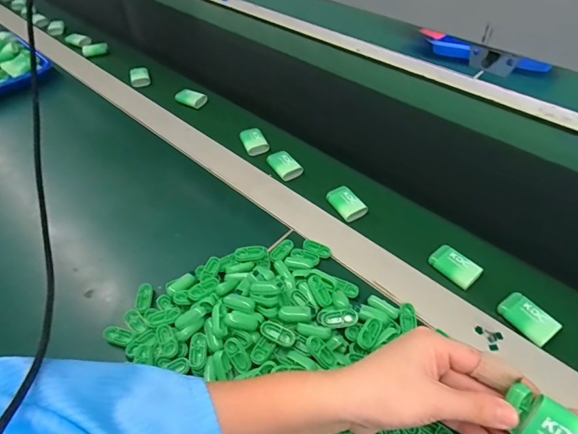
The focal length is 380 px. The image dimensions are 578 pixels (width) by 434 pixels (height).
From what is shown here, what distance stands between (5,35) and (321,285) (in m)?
0.89

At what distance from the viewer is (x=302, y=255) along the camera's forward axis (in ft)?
1.44

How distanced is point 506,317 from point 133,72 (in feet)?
2.46

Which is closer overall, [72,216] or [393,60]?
[72,216]

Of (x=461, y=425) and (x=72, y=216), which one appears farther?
(x=72, y=216)

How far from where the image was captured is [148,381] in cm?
28.8

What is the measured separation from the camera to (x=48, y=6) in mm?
937

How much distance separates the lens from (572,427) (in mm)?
231

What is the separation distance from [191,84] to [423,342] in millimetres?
672

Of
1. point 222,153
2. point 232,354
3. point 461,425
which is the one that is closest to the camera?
point 461,425

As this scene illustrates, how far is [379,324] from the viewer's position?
36.2cm

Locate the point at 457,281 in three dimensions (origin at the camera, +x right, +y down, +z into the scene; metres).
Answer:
(0.186, 0.072, 0.417)

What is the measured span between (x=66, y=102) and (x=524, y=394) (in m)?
0.93

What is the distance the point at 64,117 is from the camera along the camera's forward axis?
809mm

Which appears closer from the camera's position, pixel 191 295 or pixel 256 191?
pixel 191 295

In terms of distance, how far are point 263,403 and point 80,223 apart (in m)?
0.42

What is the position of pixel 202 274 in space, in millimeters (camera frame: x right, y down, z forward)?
(-96, 63, 416)

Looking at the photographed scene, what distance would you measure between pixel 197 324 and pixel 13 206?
1.412 feet

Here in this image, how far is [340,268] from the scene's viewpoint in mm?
440

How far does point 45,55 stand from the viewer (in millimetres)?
750

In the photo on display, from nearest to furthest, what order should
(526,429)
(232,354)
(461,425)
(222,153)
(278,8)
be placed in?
(526,429) < (461,425) < (232,354) < (222,153) < (278,8)

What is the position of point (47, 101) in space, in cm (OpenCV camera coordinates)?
(-48.7, -23.3, 76.1)

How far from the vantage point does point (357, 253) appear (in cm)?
79.3
